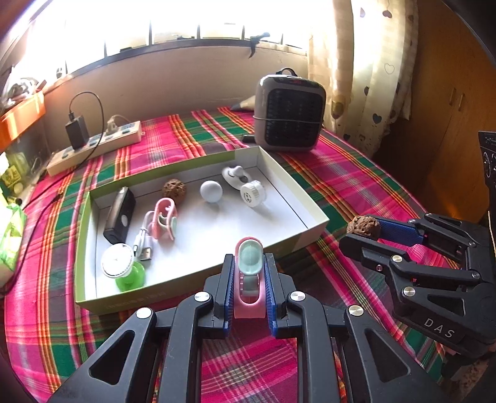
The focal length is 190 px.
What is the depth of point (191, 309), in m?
0.069
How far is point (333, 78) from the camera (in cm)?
37.1
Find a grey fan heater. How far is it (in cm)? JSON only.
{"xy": [288, 112], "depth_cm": 26.0}
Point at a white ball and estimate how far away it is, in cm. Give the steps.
Location: (210, 191)
Endpoints: (199, 191), (222, 191)
Apparent span = 222 - 199 = 23 px
Physical span ≈ 2.6 cm
Distance = focal length · physical span / apparent span = 190 · 2.6 / 23 = 21.5 cm
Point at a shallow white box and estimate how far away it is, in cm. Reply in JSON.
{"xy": [212, 232], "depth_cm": 19.2}
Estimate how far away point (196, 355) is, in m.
0.048
